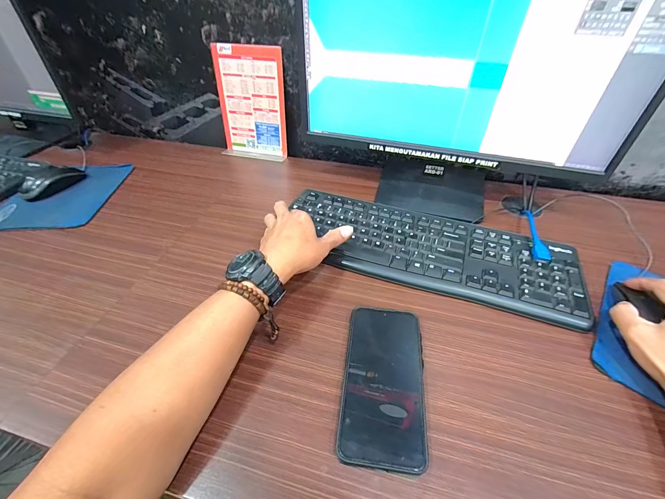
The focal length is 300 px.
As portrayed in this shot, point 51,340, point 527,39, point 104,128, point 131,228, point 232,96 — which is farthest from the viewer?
point 104,128

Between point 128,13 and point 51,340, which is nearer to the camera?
point 51,340

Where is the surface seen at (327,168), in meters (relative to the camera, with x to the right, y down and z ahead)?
(-0.010, -0.182, 0.681)

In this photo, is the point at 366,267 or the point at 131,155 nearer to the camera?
the point at 366,267

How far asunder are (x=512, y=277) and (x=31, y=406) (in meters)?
0.57

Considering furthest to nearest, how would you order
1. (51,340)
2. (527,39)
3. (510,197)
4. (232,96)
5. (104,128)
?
(104,128), (232,96), (510,197), (527,39), (51,340)

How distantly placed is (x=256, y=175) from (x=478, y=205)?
45.7cm

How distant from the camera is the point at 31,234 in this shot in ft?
1.66

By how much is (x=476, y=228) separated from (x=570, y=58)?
0.24 metres

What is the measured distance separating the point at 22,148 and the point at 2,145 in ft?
0.13

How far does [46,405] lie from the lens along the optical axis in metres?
0.32

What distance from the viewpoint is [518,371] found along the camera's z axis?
1.065 feet

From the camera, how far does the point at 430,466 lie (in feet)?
0.86

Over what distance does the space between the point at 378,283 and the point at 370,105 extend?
31.1 centimetres

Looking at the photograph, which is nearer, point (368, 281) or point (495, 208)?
point (368, 281)

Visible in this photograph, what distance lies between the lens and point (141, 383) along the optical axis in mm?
236

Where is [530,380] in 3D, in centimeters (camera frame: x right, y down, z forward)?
(20.9, 13.8, 31.9)

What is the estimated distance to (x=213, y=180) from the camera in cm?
63.1

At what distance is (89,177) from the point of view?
2.001 ft

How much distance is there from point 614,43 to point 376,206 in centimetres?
35.3

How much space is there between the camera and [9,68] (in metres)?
0.61

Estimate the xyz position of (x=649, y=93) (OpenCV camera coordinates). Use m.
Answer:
(0.403, -0.199, 0.385)

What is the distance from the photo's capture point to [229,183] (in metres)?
0.61
